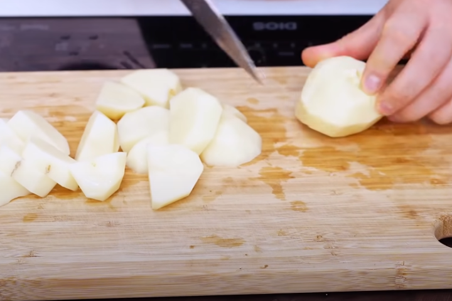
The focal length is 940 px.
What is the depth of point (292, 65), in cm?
83.7
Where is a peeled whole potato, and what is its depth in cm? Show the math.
Location: (336, 99)
Edge pixels: (326, 59), (347, 135)
Size in the image = sqrt((347 - 326)^2 + (135 - 59)^2) = 79 px
Physical size ≈ 6.2 cm
Distance from the camera = focal length * physical size / size in the image = 940 * 6.2 / 79 = 73.8 cm
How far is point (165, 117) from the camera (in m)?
0.756
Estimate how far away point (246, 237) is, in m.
0.663
